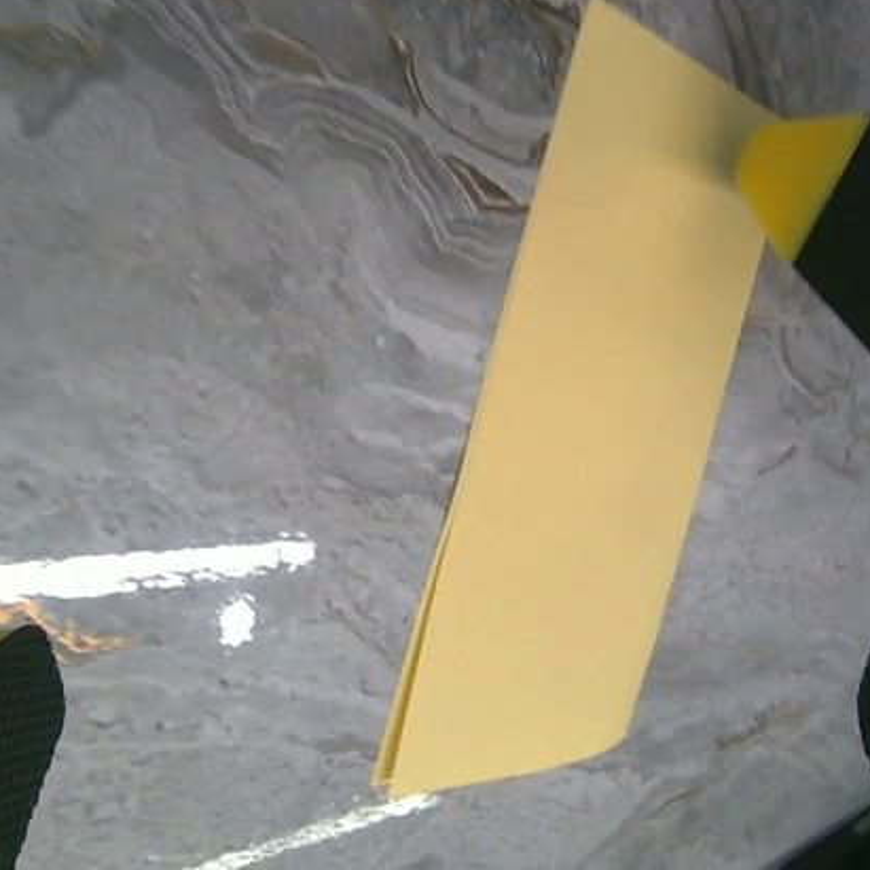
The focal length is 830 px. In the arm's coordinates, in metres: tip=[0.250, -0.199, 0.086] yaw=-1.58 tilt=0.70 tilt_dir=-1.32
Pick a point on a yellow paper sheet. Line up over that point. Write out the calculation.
Yellow paper sheet: pixel (640, 246)
Spot straight below the gripper: (193, 470)
Error right in the picture ≈ 0.120 m
Error up in the picture ≈ 0.029 m
Picture right, in the arm's axes = (cos(yaw), sin(yaw)) = (cos(-1.58), sin(-1.58)) = (-0.009, -1.000)
Picture up, in the arm's axes = (-sin(yaw), cos(yaw)) = (1.000, -0.009)
Move = error right × picture right + error up × picture up = 0.120 × (-0.009, -1.000) + 0.029 × (1.000, -0.009) = (0.028, -0.120) m
Target = tip + move = (0.250, -0.199) + (0.028, -0.120) = (0.278, -0.319) m
Distance to move = √(0.028² + (-0.120)²) = 0.123 m
Already lined up (within 0.02 m)? 0.123 ≥ 0.02, so no
